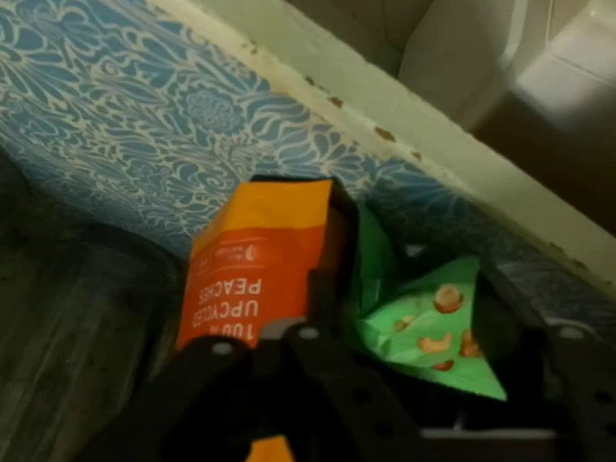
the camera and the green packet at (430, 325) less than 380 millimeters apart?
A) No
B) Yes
B
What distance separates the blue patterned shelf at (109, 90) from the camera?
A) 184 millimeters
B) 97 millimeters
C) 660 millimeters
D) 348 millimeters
A
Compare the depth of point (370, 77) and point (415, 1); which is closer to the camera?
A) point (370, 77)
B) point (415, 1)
A
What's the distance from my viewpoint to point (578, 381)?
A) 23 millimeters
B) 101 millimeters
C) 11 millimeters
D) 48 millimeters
B
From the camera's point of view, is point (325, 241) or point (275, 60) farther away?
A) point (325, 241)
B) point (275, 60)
A
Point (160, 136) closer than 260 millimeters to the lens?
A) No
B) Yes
B
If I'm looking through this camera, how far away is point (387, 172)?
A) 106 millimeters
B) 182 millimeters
B
